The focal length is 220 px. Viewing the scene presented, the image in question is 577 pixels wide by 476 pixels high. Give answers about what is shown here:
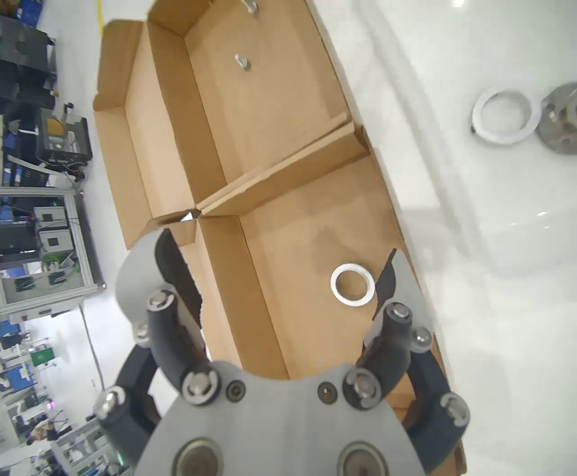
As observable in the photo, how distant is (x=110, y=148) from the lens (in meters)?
0.43

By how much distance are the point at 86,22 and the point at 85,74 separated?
64.8cm

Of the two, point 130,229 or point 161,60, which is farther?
point 130,229

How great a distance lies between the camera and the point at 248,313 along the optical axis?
306mm

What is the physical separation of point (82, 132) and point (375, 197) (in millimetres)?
3202

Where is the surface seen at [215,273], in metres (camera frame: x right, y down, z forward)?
(-0.088, 0.043, 0.289)

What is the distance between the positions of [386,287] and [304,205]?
18.4 cm

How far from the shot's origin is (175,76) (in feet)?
1.03

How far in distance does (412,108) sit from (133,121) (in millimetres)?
487

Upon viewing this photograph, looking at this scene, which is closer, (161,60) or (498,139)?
(498,139)

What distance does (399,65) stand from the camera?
20.4 cm

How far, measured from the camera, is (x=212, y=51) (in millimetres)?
317

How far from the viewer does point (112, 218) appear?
6.852 ft

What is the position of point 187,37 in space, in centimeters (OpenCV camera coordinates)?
(-16.0, -34.6, 34.2)

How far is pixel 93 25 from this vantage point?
1983 millimetres

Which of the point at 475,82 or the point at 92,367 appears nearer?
the point at 475,82

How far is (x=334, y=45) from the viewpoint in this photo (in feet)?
0.76

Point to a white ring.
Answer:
(351, 284)
